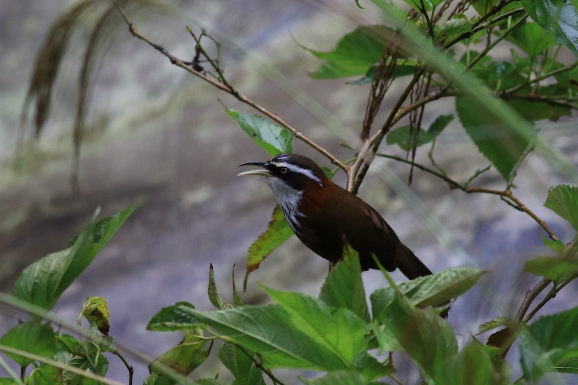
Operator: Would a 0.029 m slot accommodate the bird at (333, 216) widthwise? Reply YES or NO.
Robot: NO
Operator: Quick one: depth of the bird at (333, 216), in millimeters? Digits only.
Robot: 946
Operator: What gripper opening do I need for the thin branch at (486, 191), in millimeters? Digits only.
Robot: 4
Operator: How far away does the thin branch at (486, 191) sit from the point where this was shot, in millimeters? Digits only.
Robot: 879
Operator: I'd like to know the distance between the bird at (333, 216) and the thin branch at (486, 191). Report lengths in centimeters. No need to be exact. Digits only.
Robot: 14
